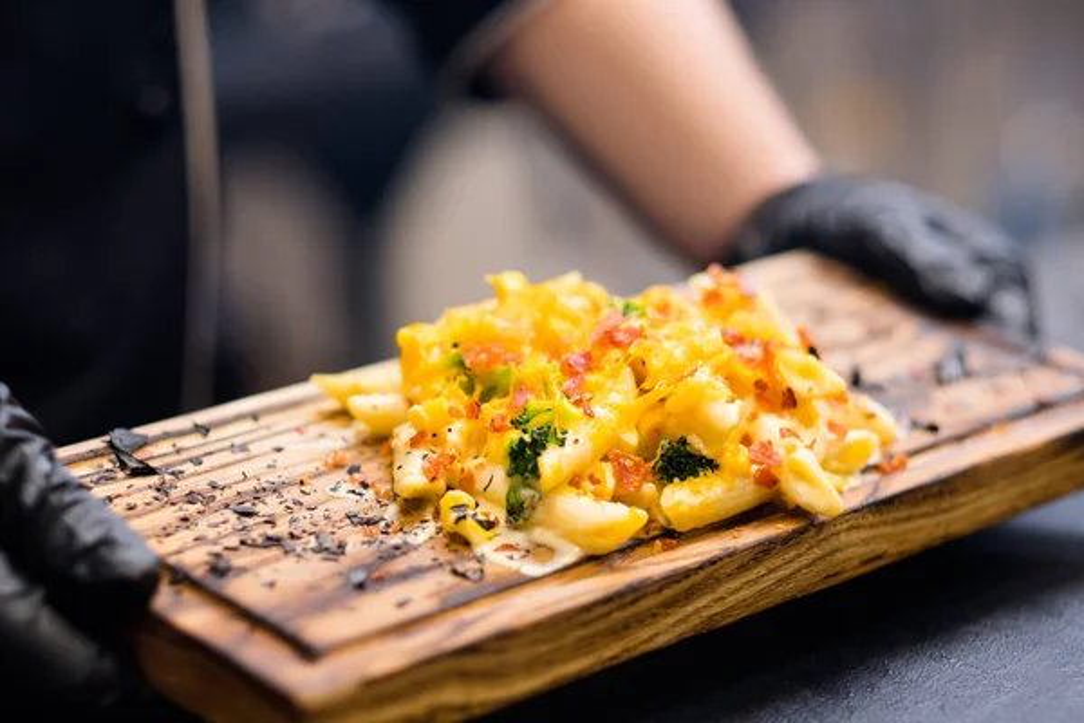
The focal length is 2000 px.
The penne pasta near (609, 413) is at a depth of 62cm.
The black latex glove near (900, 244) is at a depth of 81cm.
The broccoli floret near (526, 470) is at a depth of 61cm.
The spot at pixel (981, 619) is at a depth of 66cm.
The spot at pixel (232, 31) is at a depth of 110cm.
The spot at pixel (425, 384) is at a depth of 66cm.
